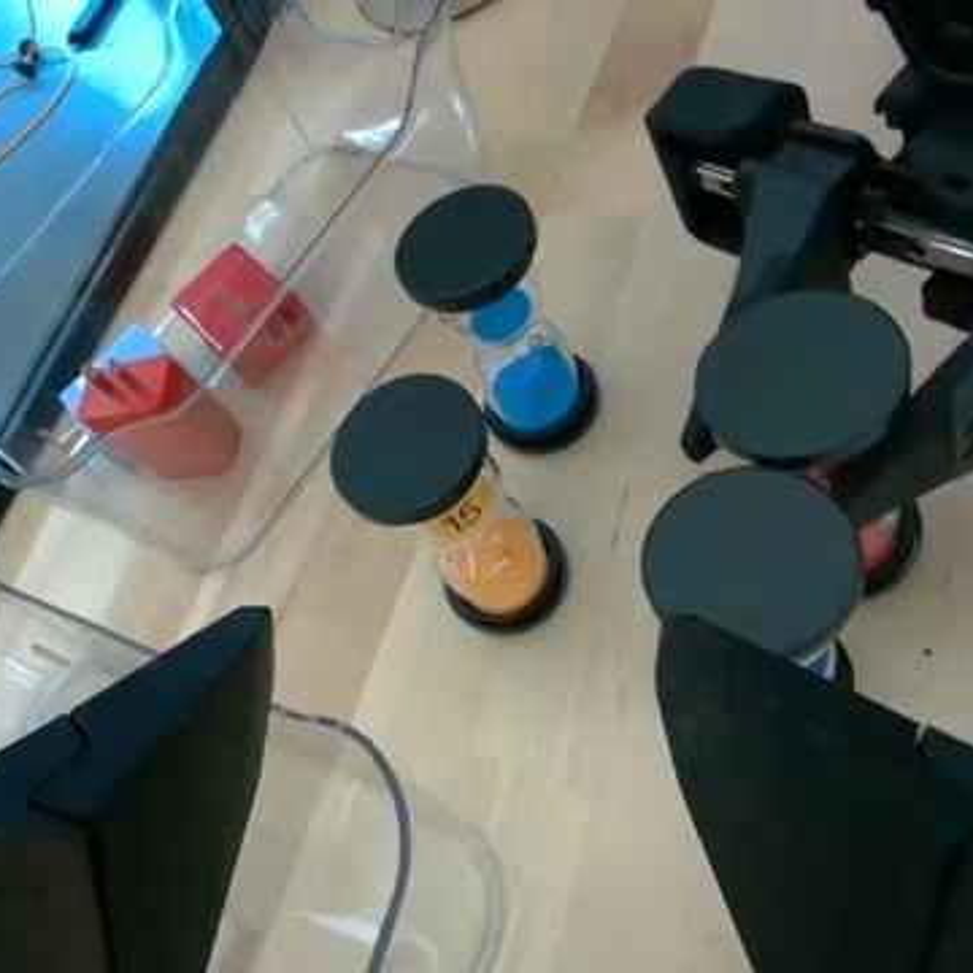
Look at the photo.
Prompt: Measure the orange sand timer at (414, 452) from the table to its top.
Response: ~99 millimetres

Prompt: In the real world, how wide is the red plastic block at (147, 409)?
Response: ~47 millimetres

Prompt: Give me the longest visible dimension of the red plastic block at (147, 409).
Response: ~72 millimetres

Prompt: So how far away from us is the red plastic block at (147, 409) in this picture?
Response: ~371 millimetres

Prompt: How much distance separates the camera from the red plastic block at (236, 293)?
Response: ~421 millimetres

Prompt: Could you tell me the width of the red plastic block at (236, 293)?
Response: ~43 millimetres

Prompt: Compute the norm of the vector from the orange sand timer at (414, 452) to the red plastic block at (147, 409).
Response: ~168 millimetres

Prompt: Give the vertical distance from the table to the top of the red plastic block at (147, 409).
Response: ~63 millimetres

